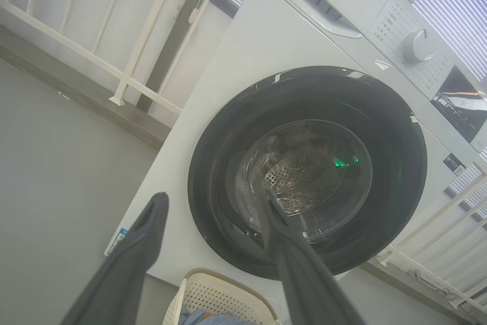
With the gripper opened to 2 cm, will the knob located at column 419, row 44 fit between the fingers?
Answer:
Nope.
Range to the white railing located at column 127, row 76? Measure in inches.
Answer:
48 in, roughly.
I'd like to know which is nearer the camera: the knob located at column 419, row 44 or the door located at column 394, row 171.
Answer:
The knob, by the look of it.
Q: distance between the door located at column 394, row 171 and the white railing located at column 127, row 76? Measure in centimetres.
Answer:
About 129 cm.
